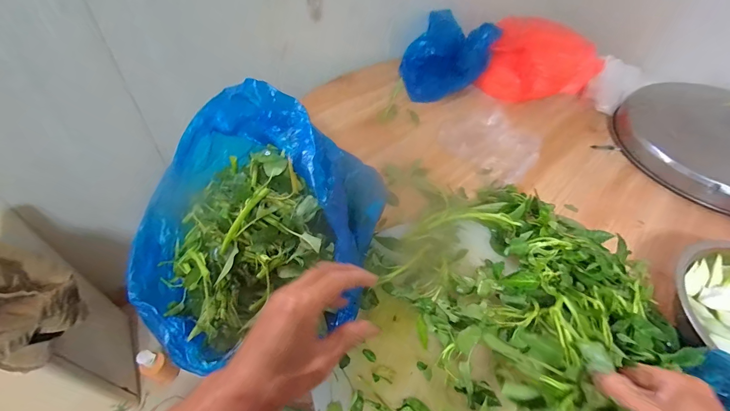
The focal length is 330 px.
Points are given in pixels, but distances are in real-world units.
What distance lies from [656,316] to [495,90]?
0.641 m

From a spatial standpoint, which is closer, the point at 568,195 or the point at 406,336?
the point at 406,336

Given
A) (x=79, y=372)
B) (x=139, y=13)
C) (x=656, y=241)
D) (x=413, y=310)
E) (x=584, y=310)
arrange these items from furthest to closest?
1. (x=79, y=372)
2. (x=139, y=13)
3. (x=656, y=241)
4. (x=413, y=310)
5. (x=584, y=310)

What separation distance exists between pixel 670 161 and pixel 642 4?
20.72 inches

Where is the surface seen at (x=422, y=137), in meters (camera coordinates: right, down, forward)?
(0.129, -0.155, 0.758)

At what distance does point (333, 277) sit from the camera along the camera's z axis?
29.9 cm

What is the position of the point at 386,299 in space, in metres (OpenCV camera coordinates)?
(0.031, 0.133, 0.475)

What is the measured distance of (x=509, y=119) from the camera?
806 millimetres

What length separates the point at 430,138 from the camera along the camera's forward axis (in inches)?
29.67

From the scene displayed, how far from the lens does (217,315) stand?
382 millimetres

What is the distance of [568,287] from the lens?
1.353 ft

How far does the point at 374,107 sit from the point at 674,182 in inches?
26.56

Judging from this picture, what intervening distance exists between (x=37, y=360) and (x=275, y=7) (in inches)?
33.40

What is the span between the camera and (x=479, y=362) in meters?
0.424

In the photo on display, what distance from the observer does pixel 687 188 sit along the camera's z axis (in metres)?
0.696

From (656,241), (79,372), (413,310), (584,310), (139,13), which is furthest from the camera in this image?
(79,372)

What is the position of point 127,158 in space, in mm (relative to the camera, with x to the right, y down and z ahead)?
(-810, -160, 1140)

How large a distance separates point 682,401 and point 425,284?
27.8 centimetres

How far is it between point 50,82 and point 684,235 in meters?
1.359

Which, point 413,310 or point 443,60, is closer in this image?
point 413,310

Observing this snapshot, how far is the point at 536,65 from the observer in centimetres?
82.6

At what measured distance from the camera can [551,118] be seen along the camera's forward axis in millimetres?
837

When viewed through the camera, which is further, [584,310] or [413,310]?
[413,310]
